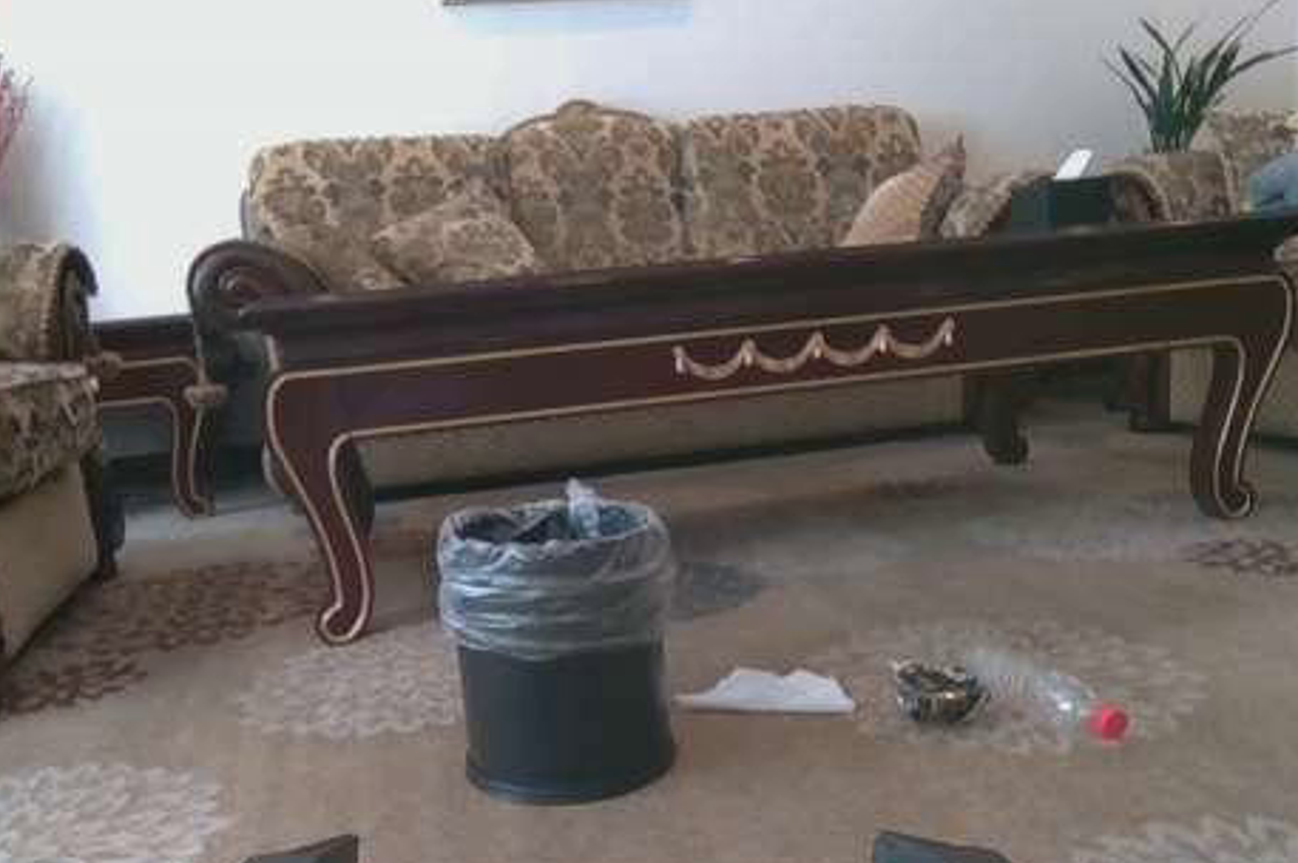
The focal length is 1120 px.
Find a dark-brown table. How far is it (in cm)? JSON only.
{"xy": [785, 336], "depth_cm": 169.9}
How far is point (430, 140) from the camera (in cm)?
322.3
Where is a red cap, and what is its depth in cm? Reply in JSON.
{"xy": [1109, 722], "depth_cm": 108.8}
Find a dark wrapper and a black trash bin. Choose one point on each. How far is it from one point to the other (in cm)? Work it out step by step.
Dark wrapper: at (941, 691), depth ≈ 118.0 cm
Black trash bin: at (558, 648), depth ≈ 106.5 cm
Difference across the image ≈ 40.7 cm
Depth difference = 118.0 - 106.5 = 11.5 cm
Total distance = √(difference across the image² + depth difference²) = √(40.7² + 11.5²) = 42.3 cm
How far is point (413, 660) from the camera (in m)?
1.597
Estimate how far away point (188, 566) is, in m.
2.320
